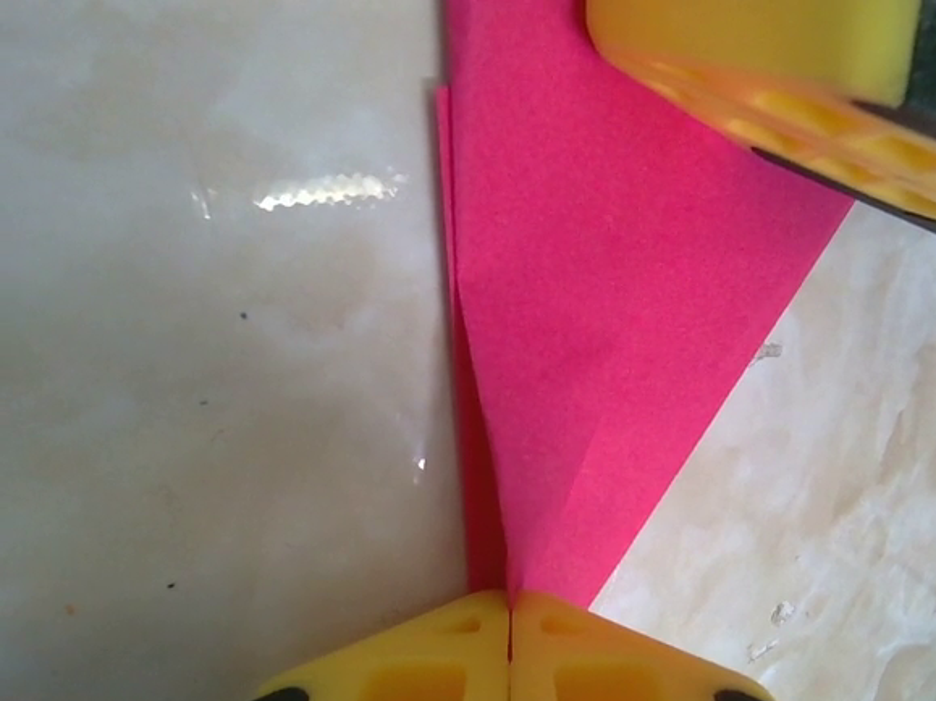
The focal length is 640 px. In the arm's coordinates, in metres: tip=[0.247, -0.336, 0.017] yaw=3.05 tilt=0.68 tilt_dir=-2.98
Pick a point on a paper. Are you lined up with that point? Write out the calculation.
Paper: pixel (615, 322)
Going straight down, the gripper lands at: (498, 612)
Offset right in the picture ≈ 0.019 m
Offset up in the picture ≈ 0.043 m
Picture right, in the arm's axes = (cos(yaw), sin(yaw)) = (cos(3.05), sin(3.05)) = (-0.996, 0.091)
Picture up, in the arm's axes = (-sin(yaw), cos(yaw)) = (-0.091, -0.996)
Move = offset right × picture right + offset up × picture up = 0.019 × (-0.996, 0.091) + 0.043 × (-0.091, -0.996) = (-0.023, -0.041) m
New position = tip + move = (0.247, -0.336) + (-0.023, -0.041) = (0.224, -0.377) m
Length of the move = √((-0.023)² + (-0.041)²) = 0.047 m
Lined up (within 0.02 m)? 0.047 ≥ 0.02, so no
